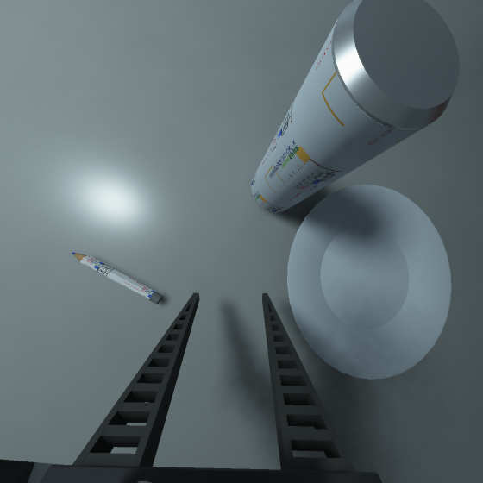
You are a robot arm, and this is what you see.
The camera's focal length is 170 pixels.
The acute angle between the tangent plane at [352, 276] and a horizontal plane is 0°.
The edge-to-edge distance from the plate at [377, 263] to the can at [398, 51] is 0.017 m.
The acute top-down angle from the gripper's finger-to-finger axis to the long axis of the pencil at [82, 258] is 30°.
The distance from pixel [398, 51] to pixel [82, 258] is 0.226 m.
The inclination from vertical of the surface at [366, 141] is 0°.
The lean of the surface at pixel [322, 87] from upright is 0°.
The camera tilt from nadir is 11°.
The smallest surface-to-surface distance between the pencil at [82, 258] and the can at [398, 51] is 0.130 m.
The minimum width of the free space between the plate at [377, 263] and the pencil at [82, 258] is 0.120 m.
